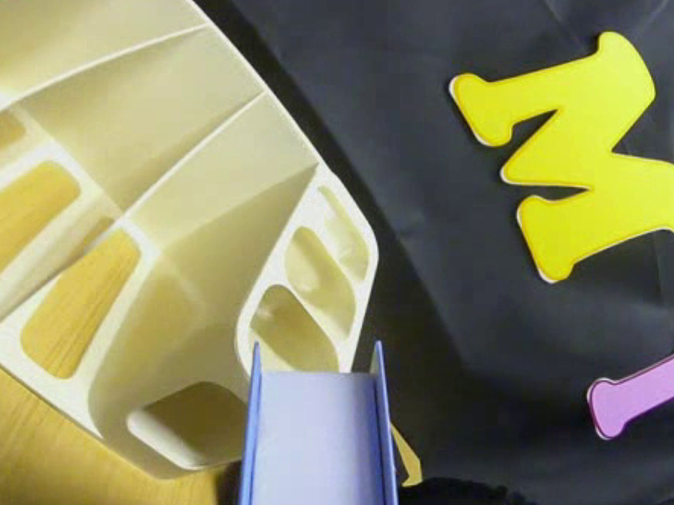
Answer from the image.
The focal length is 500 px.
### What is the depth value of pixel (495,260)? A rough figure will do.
The depth is 67 cm.

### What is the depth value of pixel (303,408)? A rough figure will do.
The depth is 13 cm.

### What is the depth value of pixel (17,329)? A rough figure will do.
The depth is 25 cm.

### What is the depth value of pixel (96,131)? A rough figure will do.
The depth is 36 cm.

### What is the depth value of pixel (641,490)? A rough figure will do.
The depth is 71 cm.

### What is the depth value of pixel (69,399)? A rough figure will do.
The depth is 25 cm.

